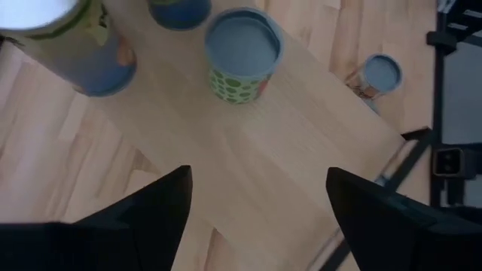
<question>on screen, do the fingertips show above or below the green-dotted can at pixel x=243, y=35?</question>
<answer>below</answer>
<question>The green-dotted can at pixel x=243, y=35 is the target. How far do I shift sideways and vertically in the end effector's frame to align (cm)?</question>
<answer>left: 1.0 centimetres / up: 6.7 centimetres</answer>
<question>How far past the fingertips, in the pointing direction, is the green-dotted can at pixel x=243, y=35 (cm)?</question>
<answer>12.0 centimetres</answer>
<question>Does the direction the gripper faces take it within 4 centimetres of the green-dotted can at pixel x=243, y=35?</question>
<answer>no</answer>
